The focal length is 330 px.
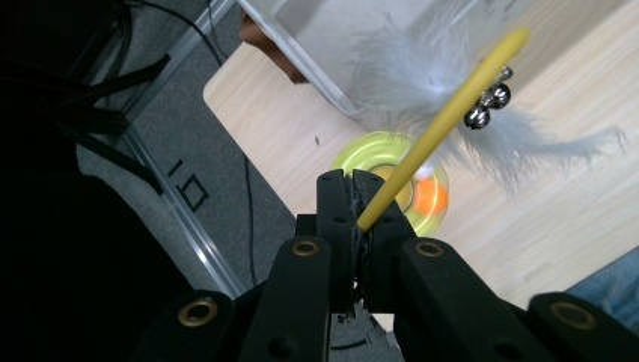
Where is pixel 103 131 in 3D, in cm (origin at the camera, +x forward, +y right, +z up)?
(138.9, -92.5, 21.1)

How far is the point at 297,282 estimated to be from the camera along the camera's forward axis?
0.207ft

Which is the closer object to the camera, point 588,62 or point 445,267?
point 445,267

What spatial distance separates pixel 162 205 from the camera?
1.428m

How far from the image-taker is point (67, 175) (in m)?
1.273

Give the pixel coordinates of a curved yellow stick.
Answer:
(443,119)

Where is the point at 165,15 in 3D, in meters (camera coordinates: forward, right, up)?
(1.389, -0.661, 0.708)

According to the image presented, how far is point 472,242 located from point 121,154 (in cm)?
137.6

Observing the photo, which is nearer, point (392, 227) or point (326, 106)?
point (392, 227)

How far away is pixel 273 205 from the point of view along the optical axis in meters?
1.265

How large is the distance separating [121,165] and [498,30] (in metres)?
1.395

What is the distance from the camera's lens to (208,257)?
1365mm

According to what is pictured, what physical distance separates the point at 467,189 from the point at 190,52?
1.283m

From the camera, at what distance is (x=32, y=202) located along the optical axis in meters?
1.062

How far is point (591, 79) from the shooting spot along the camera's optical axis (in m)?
0.412

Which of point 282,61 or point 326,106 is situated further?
point 326,106

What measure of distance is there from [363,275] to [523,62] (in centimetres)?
47.1

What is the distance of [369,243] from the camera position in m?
0.087
